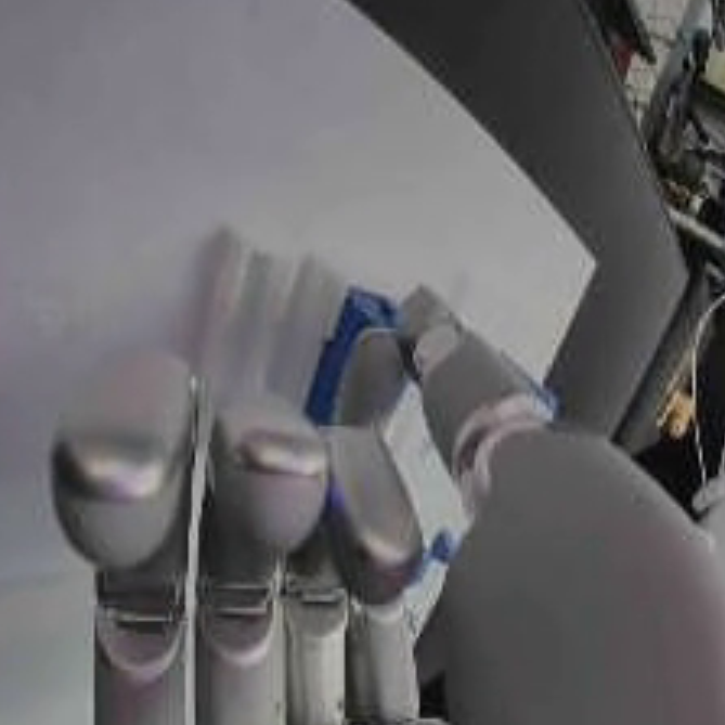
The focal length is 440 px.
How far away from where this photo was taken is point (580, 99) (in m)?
0.211

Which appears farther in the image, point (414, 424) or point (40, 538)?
point (414, 424)

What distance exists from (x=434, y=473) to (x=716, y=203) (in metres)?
2.051

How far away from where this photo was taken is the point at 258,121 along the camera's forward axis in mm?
122

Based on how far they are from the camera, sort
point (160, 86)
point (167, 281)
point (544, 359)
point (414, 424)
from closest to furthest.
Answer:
1. point (160, 86)
2. point (167, 281)
3. point (414, 424)
4. point (544, 359)

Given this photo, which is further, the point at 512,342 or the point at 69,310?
the point at 512,342

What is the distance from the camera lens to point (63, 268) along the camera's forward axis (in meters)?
0.102

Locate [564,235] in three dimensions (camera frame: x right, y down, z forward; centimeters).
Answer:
(12.4, -6.8, 25.5)

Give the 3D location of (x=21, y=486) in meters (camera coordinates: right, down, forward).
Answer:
(-0.106, 0.025, 0.110)

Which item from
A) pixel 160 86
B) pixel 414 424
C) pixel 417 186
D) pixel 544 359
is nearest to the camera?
pixel 160 86

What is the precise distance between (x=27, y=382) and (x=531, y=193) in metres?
0.225

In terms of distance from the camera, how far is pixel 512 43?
168 mm

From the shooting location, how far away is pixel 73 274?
0.341 feet

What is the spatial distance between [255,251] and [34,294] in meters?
0.066

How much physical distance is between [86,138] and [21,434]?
6.8 cm

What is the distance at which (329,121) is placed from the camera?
0.135 meters

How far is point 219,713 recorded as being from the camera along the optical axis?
7.8 cm

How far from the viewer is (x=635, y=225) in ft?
1.074

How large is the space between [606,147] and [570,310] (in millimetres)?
101

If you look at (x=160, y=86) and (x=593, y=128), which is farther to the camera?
(x=593, y=128)

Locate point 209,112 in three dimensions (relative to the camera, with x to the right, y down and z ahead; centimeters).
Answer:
(-4.2, -5.6, 11.2)

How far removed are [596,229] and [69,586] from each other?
1.130 ft

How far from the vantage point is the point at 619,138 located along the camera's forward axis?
25.3 cm
